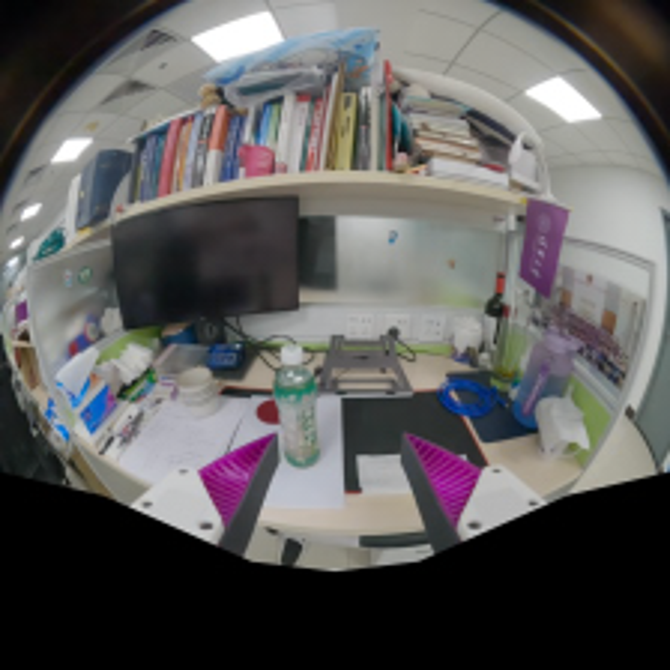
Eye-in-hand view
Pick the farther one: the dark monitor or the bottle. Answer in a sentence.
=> From the camera's viewpoint, the farther of the dark monitor and the bottle is the dark monitor.
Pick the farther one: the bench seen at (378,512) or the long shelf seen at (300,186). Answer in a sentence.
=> From the camera's viewpoint, the farther of the bench and the long shelf is the long shelf.
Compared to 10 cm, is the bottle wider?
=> nope
